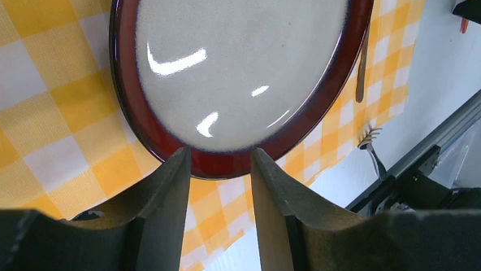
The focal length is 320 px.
- to reach the red-rimmed plate at (x=240, y=15) do the jaws go right? Format: JSON
- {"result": true}
- how much further forward from the gripper tips to the red-rimmed plate at (x=240, y=15)
Report lengths in millimeters. Format: JSON
- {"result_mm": 85}
